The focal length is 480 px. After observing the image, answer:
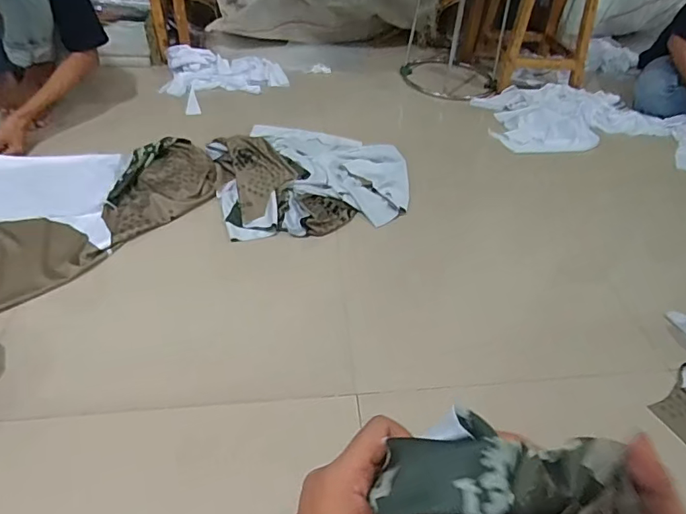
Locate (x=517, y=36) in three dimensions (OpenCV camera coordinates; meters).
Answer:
(0.541, -0.684, 1.435)

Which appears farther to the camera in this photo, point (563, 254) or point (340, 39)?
point (340, 39)

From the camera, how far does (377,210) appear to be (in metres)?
1.142

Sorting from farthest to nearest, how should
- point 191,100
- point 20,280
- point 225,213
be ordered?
point 191,100 → point 225,213 → point 20,280

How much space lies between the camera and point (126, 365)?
0.893 metres

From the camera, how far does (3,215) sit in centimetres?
109.1

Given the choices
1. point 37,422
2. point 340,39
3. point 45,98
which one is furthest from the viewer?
point 340,39

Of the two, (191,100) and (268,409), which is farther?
(191,100)

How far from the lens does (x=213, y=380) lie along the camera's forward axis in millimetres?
912

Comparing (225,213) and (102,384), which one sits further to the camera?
(225,213)

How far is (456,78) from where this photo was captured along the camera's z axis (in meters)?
1.548

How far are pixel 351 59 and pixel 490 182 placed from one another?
2.235 ft

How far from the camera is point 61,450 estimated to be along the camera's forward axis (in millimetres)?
799

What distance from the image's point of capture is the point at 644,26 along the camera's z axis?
1685 millimetres

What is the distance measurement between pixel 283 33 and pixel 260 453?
4.658 feet

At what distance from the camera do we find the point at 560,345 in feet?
3.764

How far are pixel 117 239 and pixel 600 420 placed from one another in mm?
1076

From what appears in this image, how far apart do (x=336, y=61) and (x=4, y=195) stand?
3.575 ft

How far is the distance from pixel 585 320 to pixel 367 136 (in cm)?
87.3

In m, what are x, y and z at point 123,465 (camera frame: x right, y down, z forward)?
(-0.345, 0.329, 0.812)

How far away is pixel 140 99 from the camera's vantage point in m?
1.497

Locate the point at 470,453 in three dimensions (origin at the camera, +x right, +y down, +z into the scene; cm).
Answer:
(7.4, 11.2, 27.8)

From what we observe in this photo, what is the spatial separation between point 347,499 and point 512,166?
4.296ft
